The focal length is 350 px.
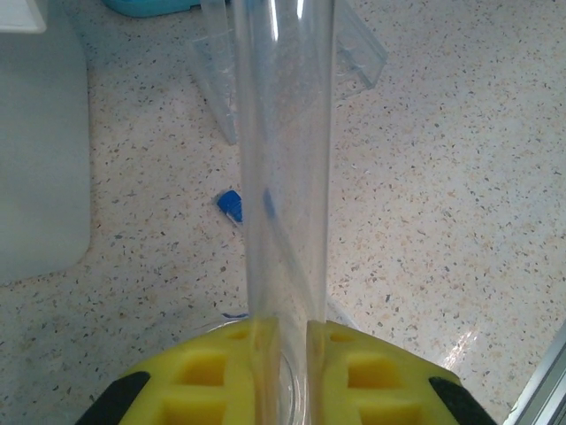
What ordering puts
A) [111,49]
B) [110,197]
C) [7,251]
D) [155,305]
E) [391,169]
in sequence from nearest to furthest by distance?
[7,251] < [155,305] < [110,197] < [391,169] < [111,49]

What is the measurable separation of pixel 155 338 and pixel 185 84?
19.3cm

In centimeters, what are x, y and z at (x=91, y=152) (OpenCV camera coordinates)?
(-14.1, -4.4, 25.1)

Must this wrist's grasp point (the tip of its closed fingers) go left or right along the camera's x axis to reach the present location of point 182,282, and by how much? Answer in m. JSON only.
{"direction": "left", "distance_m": 0.066}

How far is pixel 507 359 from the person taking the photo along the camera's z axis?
0.217 metres

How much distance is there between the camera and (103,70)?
0.277 m

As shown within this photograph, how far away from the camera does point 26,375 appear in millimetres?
199

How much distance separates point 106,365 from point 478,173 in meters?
0.290

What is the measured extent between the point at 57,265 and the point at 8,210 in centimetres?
7.4

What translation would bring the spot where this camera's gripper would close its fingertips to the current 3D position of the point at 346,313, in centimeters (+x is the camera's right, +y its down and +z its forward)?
(4.0, 3.1, 12.9)

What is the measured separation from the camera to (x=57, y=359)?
202mm

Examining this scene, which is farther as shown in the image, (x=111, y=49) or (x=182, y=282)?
(x=111, y=49)

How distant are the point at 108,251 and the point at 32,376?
0.081 m

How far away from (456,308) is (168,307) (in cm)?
18.8

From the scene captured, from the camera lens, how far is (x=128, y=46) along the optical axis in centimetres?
28.7

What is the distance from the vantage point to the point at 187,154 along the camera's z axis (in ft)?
0.838

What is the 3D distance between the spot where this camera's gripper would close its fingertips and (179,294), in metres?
0.145

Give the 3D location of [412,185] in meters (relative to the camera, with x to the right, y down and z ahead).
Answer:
(0.097, -0.020, 0.258)

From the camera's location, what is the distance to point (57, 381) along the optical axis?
0.652 ft

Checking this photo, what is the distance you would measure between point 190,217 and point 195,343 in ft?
0.566

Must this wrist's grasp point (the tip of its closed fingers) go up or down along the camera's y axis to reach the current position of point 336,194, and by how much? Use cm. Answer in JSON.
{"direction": "up", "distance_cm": 4.7}

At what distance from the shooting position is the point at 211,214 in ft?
0.788

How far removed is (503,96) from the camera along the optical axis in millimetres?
293

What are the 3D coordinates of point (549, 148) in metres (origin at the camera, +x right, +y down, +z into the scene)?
(0.217, -0.052, 0.277)

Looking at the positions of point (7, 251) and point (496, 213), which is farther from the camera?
point (496, 213)

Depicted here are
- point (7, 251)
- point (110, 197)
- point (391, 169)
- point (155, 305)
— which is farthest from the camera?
point (391, 169)

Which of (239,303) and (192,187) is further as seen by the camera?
(192,187)
